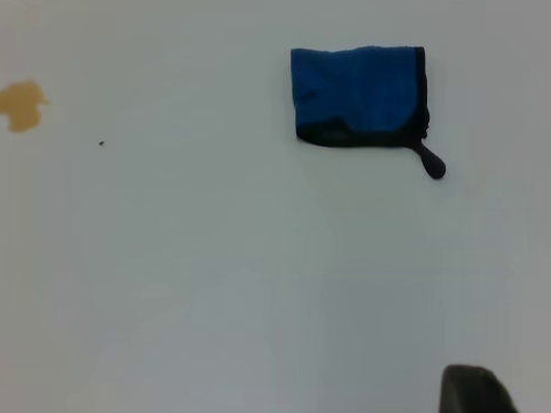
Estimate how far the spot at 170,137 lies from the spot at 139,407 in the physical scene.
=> around 230 millimetres
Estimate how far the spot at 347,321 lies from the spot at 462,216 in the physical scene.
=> around 130 millimetres
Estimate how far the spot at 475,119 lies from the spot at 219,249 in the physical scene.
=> around 249 millimetres
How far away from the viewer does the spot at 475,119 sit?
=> around 609 millimetres
